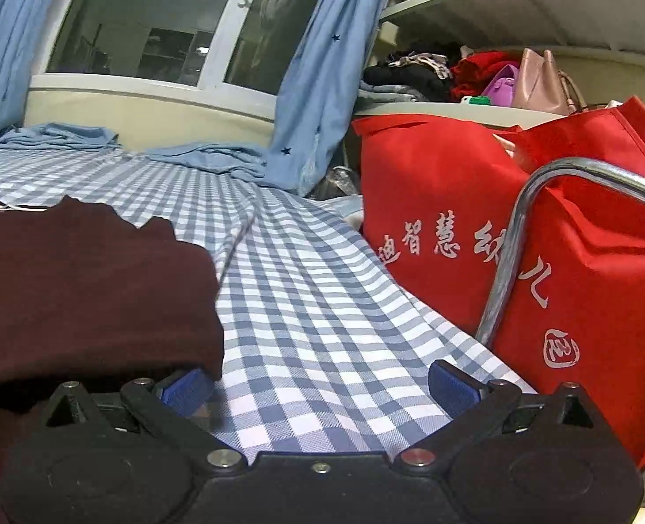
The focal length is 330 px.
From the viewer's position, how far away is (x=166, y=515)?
0.115 ft

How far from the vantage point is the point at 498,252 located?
295 millimetres

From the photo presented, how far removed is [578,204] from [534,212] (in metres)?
0.063

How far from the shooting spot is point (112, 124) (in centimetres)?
105.3

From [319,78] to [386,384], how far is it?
1.114m

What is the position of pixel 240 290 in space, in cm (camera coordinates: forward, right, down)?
(31.9, -8.1, 2.8)

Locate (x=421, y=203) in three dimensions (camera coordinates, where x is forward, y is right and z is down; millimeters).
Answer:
(396, 122, -74)

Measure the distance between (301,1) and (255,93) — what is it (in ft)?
1.777

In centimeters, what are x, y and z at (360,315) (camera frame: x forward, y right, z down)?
(34.3, 3.9, 5.6)

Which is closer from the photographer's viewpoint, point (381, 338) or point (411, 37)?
point (381, 338)

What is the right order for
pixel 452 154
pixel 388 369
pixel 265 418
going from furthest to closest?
pixel 452 154
pixel 388 369
pixel 265 418

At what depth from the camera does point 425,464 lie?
50 millimetres

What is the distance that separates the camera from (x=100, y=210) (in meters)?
0.346

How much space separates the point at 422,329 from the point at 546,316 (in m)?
0.130

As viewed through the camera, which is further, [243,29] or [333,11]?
[243,29]

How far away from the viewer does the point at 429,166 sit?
388 millimetres

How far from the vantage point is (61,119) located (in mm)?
936

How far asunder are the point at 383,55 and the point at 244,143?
763 millimetres

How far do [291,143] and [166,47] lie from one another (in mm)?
777

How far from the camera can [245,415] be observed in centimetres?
17.4

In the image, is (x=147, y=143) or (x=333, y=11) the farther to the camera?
(x=147, y=143)

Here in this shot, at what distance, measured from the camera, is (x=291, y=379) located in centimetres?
21.0

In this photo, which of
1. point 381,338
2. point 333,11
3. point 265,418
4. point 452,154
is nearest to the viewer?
point 265,418
